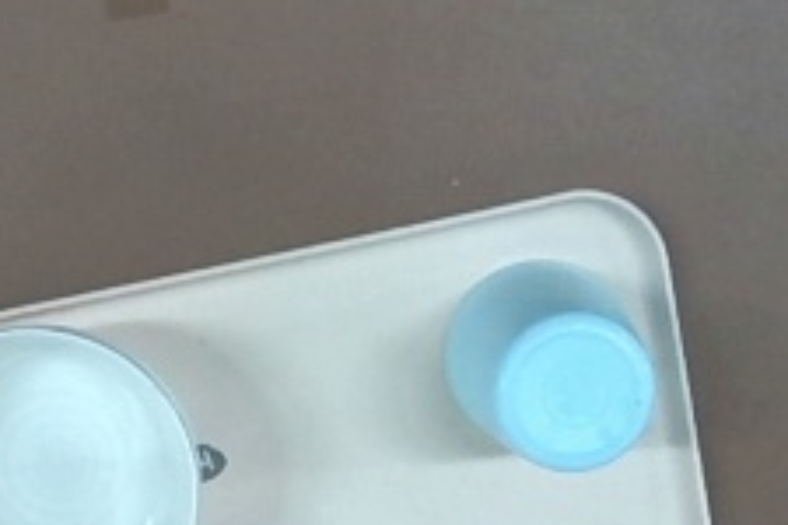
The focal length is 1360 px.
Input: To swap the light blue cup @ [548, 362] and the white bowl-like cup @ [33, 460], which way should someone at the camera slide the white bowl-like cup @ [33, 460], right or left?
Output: Right
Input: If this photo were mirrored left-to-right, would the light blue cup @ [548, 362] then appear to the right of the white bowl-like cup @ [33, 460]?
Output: No
